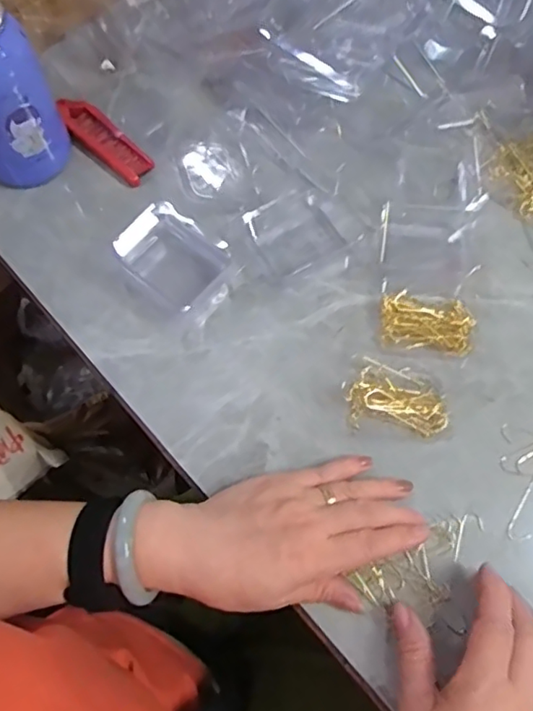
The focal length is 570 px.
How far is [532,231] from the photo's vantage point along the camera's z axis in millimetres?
476

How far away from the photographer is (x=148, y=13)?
1.751ft

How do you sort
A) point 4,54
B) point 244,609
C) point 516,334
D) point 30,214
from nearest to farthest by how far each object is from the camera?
1. point 244,609
2. point 4,54
3. point 516,334
4. point 30,214

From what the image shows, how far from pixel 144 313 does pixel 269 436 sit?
0.463ft

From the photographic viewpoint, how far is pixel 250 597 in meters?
0.336

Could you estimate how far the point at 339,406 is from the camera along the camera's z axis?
41.7 cm

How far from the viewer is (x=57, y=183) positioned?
0.493 meters

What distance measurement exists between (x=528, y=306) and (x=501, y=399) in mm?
85

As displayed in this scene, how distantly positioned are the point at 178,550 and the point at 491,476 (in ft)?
0.731

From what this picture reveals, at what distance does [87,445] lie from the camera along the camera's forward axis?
0.773m

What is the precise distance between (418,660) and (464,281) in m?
0.273

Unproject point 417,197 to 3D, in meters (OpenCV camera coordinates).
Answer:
(0.130, -0.136, 0.489)

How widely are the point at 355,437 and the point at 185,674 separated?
232 mm

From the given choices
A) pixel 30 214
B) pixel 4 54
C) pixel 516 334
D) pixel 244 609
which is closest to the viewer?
pixel 244 609

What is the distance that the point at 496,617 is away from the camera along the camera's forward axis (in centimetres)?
32.7

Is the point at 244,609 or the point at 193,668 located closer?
the point at 244,609

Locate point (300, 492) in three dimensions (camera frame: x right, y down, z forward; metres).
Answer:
(0.022, 0.089, 0.369)

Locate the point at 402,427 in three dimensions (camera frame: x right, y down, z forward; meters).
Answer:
(0.099, 0.052, 0.411)

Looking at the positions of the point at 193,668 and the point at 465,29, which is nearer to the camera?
the point at 193,668

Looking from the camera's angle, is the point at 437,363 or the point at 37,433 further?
the point at 37,433

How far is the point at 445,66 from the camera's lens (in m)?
0.532

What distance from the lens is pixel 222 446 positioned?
40.5 centimetres

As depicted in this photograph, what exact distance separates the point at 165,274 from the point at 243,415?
13.7 cm
